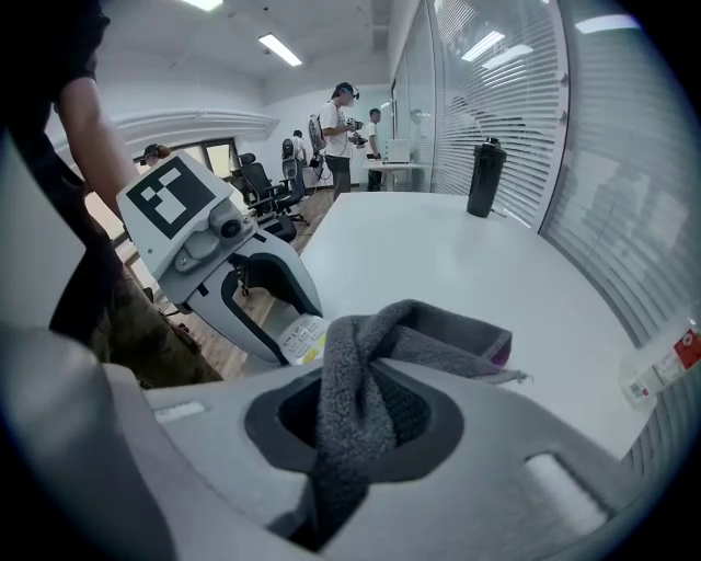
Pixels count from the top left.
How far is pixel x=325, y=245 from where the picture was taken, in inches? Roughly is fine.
Approximately 12 in.
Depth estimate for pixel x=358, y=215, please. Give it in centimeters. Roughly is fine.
That's 41 cm.
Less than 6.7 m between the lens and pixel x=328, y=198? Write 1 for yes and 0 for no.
1
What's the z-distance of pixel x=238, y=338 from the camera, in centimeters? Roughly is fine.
About 11 cm from the camera.
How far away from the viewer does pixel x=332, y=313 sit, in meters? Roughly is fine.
Its depth is about 0.19 m.
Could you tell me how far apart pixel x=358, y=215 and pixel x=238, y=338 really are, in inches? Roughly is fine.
Best guess: 15 in.
